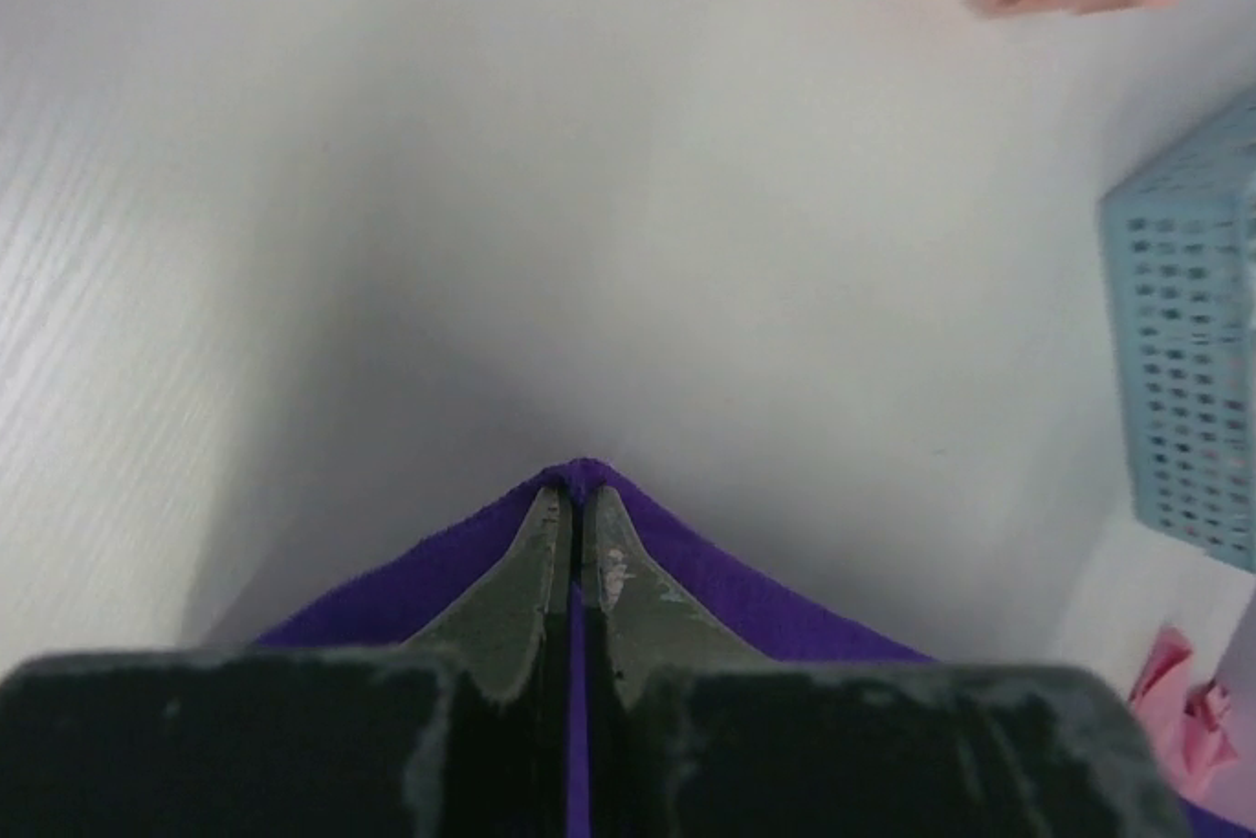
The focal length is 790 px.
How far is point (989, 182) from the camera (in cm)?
44.3
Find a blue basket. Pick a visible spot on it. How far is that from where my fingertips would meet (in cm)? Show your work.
Where the fingertips would meet: pixel (579, 499), depth ≈ 14.9 cm
Blue basket: pixel (1179, 209), depth ≈ 45.1 cm
Ahead = object depth - fingertip depth = 45.1 - 14.9 = 30.2 cm
Right of the fingertips ≈ 34.2 cm
Down from the fingertips ≈ -12.8 cm
Total distance = √(ahead² + right² + down²) = √(30.2² + 34.2² + (-12.8)²) = 47.4 cm
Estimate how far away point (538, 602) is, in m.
0.088
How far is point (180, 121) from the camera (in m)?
0.256
